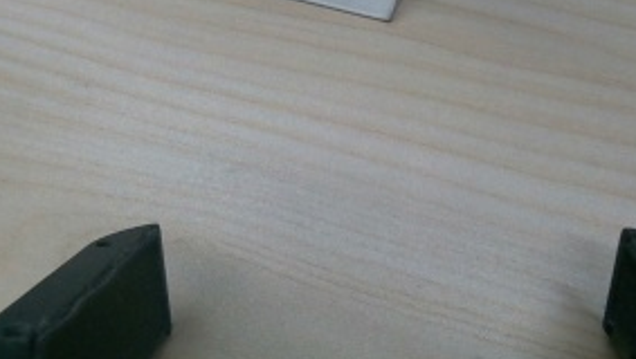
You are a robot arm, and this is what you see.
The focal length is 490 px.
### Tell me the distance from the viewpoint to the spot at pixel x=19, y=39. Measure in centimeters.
Approx. 14.8 cm.

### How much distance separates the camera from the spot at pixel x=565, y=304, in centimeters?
Approx. 9.8 cm.

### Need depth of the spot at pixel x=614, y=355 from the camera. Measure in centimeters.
Approx. 9.2 cm.

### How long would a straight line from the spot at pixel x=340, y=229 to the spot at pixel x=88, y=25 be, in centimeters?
Approx. 10.0 cm.

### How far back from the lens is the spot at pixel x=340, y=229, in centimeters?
Approx. 11.0 cm.

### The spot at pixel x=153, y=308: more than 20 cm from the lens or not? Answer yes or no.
No.

